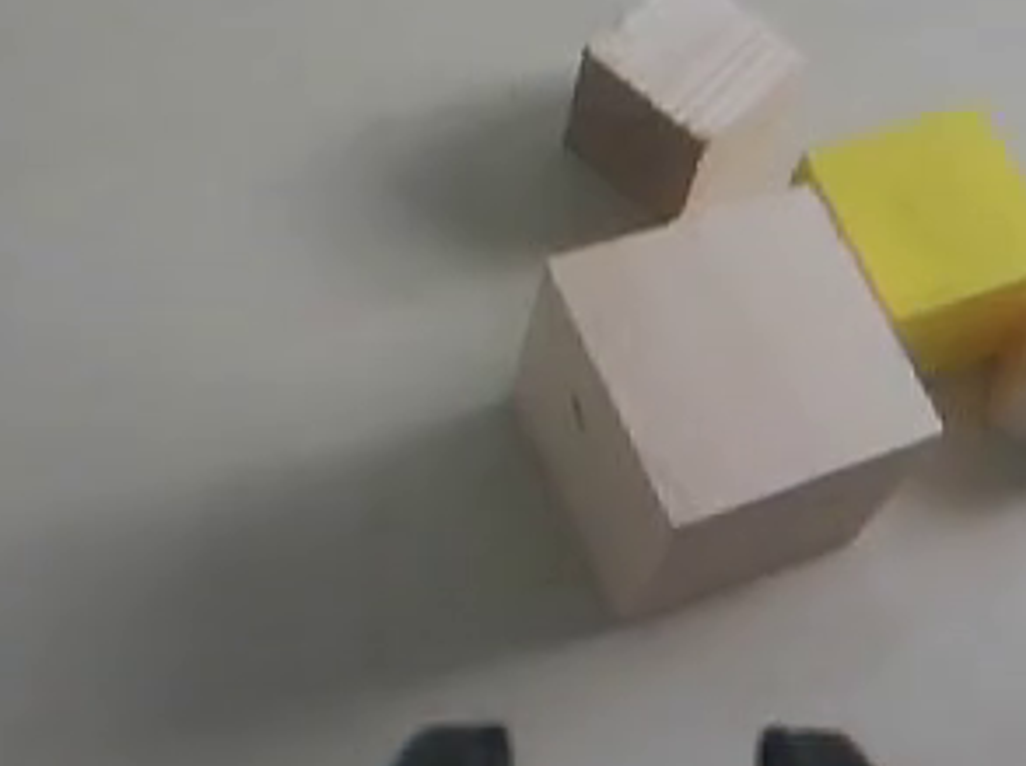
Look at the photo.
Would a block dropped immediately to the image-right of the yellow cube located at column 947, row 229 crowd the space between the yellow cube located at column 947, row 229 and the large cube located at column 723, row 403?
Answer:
no
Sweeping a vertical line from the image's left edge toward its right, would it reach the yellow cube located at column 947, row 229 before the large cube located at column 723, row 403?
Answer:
no
